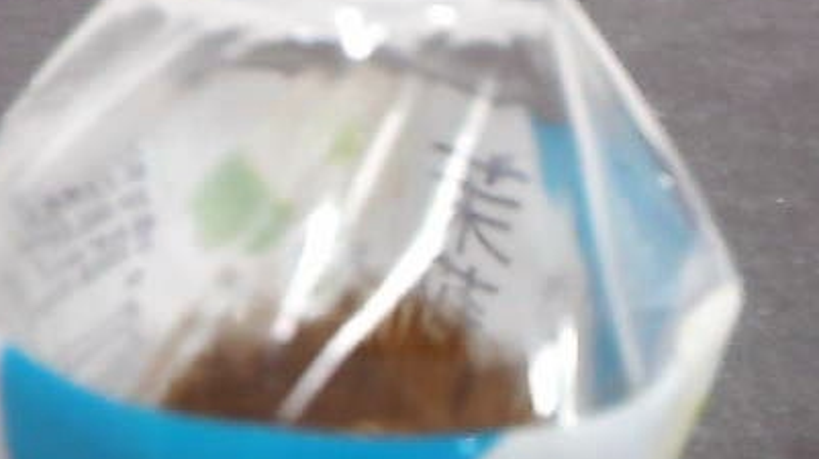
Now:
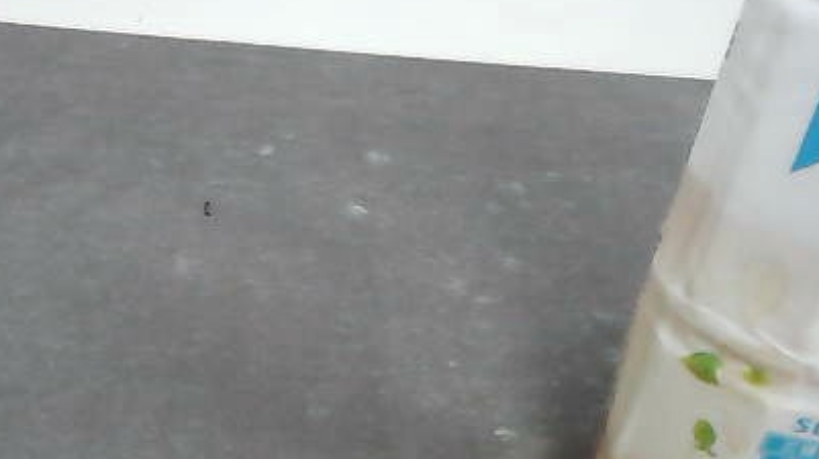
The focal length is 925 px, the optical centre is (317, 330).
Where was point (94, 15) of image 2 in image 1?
out of view
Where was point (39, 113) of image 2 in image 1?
out of view
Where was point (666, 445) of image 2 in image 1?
out of view
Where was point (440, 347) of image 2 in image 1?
out of view
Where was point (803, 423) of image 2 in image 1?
out of view
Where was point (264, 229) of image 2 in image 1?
out of view
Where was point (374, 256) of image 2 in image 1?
hidden
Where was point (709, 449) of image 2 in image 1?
out of view
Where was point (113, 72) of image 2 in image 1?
out of view
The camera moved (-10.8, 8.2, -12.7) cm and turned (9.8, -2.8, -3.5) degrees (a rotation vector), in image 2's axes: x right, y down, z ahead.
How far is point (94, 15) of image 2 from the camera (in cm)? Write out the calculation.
Same point in image 1: out of view, so can't triangulate
Depth by eye ≈ 66.7 cm
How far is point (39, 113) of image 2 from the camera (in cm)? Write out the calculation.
Same point in image 1: out of view, so can't triangulate
Depth by eye ≈ 53.5 cm
